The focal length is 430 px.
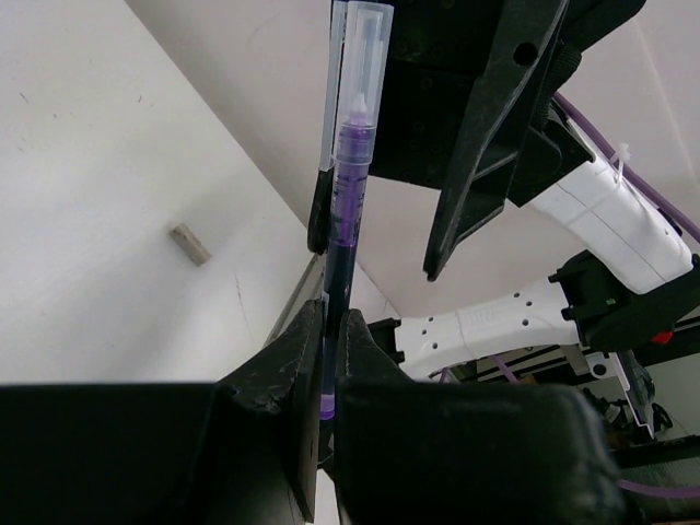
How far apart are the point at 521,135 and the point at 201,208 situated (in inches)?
18.65

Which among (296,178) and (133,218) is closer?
(133,218)

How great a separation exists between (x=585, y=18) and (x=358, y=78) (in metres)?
0.192

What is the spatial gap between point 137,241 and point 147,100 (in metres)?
0.223

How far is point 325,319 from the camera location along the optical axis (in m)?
0.135

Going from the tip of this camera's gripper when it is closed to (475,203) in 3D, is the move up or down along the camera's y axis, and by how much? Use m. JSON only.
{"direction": "up", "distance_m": 0.043}

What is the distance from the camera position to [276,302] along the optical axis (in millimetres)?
609

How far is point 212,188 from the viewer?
600mm

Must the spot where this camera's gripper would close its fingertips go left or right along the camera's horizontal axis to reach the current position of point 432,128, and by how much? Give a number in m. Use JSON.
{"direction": "right", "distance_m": 0.042}

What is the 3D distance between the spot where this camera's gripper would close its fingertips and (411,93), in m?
0.101

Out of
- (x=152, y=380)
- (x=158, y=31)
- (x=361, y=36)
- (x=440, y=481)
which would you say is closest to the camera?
(x=440, y=481)

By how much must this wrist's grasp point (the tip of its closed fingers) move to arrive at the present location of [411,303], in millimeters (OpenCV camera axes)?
(129, 57, 711)

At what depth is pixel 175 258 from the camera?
0.496 metres

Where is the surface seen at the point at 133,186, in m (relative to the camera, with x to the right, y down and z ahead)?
(-0.248, -0.092, 0.489)

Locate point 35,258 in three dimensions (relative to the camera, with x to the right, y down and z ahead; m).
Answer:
(-0.274, -0.007, 0.370)

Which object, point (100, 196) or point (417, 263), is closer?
point (100, 196)

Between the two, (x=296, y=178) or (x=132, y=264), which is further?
(x=296, y=178)

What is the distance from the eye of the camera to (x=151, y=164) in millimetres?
526

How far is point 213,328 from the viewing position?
1.632ft

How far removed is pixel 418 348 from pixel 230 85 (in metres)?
0.529

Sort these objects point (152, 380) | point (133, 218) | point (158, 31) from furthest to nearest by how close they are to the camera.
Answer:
1. point (158, 31)
2. point (133, 218)
3. point (152, 380)

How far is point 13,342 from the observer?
331 millimetres

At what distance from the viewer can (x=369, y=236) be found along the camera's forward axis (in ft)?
2.618

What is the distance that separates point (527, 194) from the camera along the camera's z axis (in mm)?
295

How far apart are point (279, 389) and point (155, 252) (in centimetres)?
45.0

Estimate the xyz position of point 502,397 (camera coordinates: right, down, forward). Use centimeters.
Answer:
(1.2, 1.0, 3.4)

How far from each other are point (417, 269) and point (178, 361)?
48.8cm
